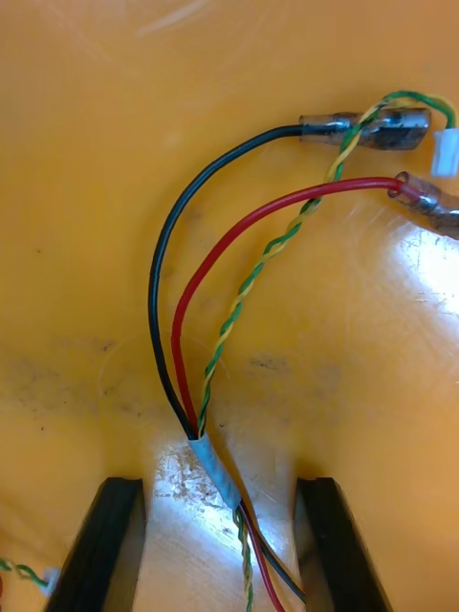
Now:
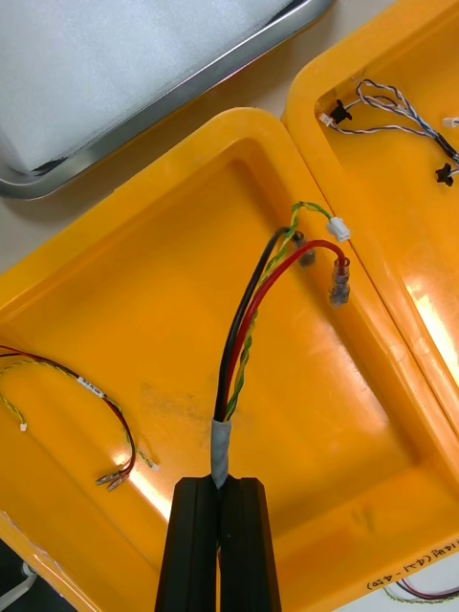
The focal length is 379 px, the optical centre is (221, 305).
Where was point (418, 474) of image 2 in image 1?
out of view
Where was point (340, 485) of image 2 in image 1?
out of view
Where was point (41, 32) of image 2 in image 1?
out of view
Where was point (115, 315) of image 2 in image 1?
out of view
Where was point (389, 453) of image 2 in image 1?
out of view
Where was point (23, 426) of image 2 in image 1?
out of view
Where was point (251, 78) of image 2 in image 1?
out of view
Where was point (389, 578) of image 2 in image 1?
out of view
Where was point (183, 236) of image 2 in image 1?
out of view
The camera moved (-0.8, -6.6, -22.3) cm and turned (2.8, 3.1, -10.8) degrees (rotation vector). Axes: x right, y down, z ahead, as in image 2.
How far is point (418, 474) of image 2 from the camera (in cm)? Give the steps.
Same point in image 1: out of view, so can't triangulate
Estimated depth: about 32.3 cm
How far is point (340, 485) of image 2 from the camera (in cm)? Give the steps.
Same point in image 1: out of view, so can't triangulate
Estimated depth: about 33.5 cm
